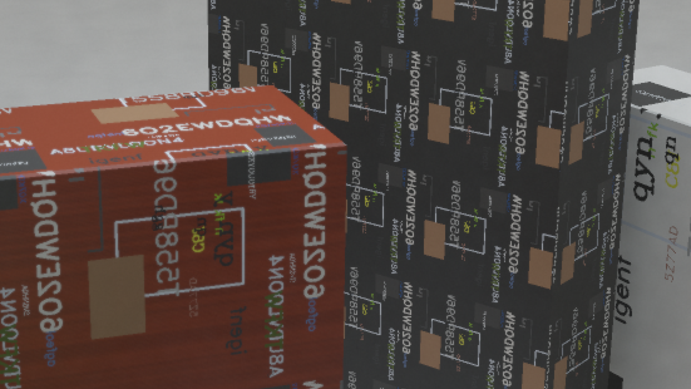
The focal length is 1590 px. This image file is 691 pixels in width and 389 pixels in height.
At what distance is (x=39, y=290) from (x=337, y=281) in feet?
0.28

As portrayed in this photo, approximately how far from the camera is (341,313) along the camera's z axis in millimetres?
454

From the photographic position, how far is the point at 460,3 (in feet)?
2.06

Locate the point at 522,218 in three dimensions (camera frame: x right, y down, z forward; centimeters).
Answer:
(7.0, 1.0, 63.5)

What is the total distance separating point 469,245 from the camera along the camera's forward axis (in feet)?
2.15

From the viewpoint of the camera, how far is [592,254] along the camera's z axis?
2.159ft

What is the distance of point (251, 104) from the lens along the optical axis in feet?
1.55

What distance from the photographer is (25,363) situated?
42.5cm

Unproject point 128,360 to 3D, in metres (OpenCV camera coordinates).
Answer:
(-0.060, 0.046, 0.435)

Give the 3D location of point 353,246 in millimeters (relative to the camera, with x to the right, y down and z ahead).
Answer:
(3, 23, 692)

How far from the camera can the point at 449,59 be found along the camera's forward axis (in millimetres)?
636

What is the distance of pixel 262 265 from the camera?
0.44 metres

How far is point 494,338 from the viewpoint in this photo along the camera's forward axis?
659 millimetres

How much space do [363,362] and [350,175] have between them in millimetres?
86
